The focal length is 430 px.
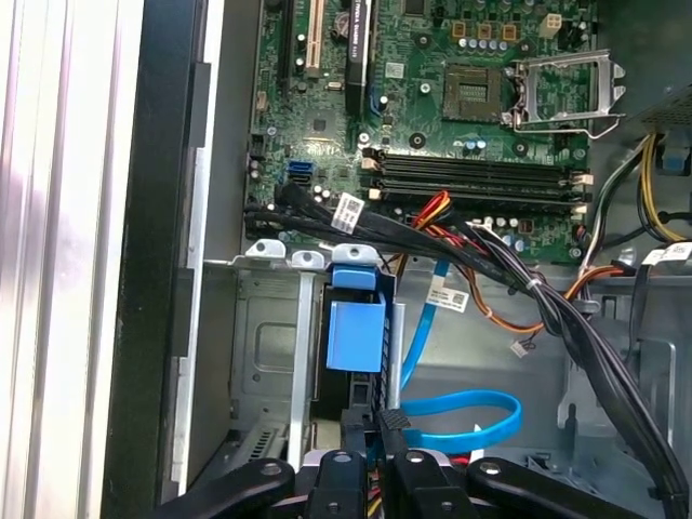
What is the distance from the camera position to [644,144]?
297 mm

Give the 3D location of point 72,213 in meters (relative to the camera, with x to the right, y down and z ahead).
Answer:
(-0.207, -0.039, 0.326)

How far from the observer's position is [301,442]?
16.7cm

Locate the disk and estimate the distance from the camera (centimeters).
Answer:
(356, 336), 16.6 centimeters

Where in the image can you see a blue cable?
[458,441]

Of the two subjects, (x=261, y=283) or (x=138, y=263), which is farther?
(x=261, y=283)

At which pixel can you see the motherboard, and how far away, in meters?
(454, 120), 0.310 meters

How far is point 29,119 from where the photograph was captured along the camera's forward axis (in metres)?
0.327

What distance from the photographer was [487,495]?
0.343ft

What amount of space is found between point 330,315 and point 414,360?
0.107 metres

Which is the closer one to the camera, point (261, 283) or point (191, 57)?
point (191, 57)

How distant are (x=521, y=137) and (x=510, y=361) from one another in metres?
0.165

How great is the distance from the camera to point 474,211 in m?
0.304

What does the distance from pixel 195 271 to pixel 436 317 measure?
210 mm

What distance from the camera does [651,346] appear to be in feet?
0.825

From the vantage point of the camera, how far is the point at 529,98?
305mm

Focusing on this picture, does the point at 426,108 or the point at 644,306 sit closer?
the point at 644,306

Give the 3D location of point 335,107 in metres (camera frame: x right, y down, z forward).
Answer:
(-0.006, -0.114, 0.311)

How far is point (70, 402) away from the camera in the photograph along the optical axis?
322mm

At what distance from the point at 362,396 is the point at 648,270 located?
17.8cm
